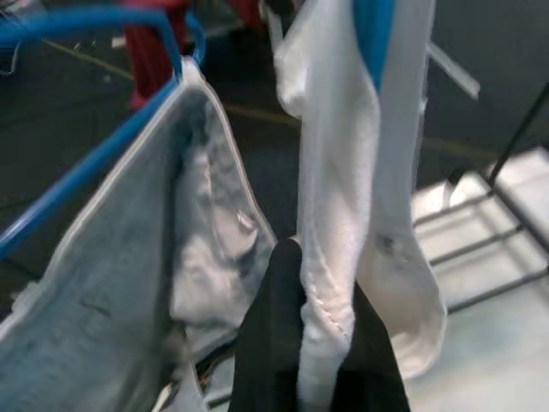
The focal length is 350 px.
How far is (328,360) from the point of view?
0.06 metres

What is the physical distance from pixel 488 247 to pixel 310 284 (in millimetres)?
901

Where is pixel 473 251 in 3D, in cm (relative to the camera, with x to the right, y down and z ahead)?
(46.6, 10.9, 80.7)

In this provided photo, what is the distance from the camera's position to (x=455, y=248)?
812 mm

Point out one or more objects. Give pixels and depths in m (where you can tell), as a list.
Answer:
- white cloth (344, 214): 0.062 m
- grey-white garment (129, 258)

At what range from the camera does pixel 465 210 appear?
851mm

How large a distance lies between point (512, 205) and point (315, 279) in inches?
37.26

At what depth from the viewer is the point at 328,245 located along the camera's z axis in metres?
0.06

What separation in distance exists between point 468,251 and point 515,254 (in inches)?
4.09

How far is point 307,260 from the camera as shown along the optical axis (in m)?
0.06

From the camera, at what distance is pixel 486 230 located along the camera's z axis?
0.82 m

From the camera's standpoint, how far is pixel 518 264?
779mm

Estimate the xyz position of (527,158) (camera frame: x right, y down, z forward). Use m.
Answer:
(0.661, -0.120, 0.894)

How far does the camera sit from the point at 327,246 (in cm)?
6.1
